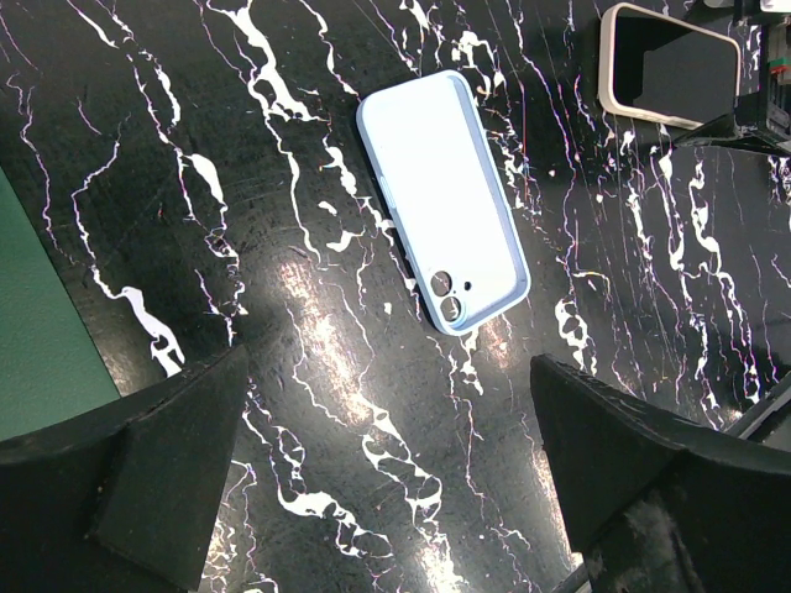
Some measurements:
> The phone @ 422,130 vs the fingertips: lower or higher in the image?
higher
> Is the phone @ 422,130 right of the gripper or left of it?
right
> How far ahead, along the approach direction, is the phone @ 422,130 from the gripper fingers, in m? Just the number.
0.183
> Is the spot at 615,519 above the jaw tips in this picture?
no
